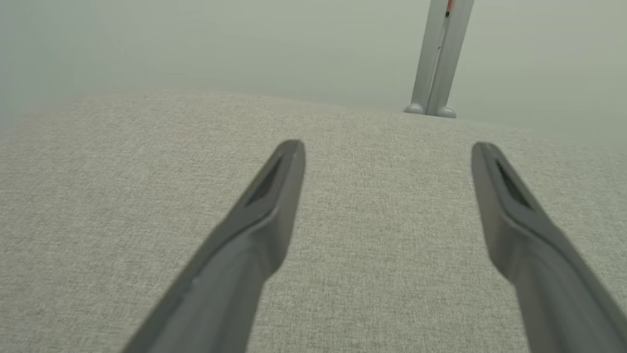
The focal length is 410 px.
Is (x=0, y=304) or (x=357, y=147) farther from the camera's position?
(x=357, y=147)

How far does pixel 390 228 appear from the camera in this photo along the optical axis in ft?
0.95

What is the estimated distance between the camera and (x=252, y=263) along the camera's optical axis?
8.0 cm

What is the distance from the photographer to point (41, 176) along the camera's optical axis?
13.25 inches

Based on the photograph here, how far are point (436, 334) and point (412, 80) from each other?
23.92 inches

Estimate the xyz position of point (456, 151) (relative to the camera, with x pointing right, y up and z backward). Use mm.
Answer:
(142, 25, -381)

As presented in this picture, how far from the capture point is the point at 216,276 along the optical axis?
7.4 cm

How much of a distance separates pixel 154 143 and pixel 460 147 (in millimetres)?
285

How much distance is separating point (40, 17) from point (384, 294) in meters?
0.82

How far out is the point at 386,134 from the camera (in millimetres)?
405

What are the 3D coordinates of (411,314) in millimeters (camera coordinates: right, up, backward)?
(57, -79, -235)

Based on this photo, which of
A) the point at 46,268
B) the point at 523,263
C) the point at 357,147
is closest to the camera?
the point at 523,263

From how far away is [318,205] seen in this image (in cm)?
30.7

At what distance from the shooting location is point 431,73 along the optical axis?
0.74 metres

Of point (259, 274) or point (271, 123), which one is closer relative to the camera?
point (259, 274)

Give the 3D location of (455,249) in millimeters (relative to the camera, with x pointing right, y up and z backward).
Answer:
(98, -50, -274)

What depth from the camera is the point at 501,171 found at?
0.284ft

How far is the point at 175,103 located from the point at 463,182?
0.991 ft

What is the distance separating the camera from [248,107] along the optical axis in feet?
1.45

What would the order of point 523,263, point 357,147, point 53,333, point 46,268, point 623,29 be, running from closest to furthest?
point 523,263, point 53,333, point 46,268, point 357,147, point 623,29

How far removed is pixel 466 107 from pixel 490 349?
2.097ft

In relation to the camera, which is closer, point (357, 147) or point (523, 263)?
point (523, 263)

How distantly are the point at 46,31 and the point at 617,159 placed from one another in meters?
0.93
